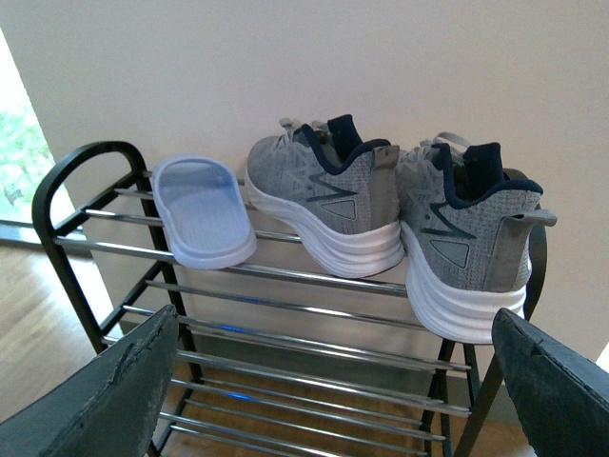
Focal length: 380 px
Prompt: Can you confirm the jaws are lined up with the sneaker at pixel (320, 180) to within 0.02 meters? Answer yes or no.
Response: No

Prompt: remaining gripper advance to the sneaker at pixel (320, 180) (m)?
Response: 0.225 meters

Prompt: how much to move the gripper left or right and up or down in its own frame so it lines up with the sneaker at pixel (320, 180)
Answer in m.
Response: 0.004 meters to the right; 0.053 meters down

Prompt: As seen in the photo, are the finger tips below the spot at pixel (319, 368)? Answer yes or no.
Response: No

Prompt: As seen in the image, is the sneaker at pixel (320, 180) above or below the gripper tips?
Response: Above

